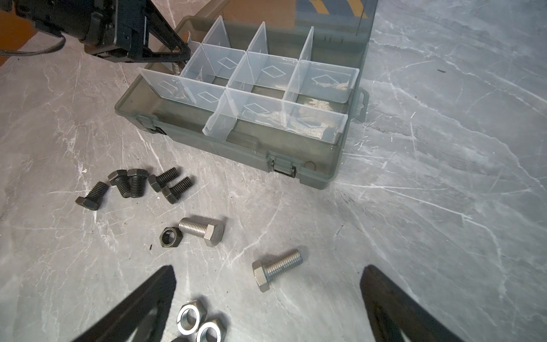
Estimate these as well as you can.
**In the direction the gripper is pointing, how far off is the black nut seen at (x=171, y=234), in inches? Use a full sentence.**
The fingertips would draw level with the black nut seen at (x=171, y=234) after a forward move of 4.4 in.

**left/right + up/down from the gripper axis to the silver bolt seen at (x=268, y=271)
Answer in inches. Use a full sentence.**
The gripper should go 0.1 in to the right and 3.3 in down.

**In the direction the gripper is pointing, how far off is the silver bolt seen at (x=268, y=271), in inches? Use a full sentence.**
The fingertips would draw level with the silver bolt seen at (x=268, y=271) after a forward move of 2.5 in.

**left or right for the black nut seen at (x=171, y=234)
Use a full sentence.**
Aligning the TCP with the black nut seen at (x=171, y=234) requires a shift to the left.

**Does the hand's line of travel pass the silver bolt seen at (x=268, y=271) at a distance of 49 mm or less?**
No.

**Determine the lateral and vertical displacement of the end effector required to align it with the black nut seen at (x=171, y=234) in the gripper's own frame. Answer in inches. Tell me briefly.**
Shift 4.4 in to the left and 3.4 in down.

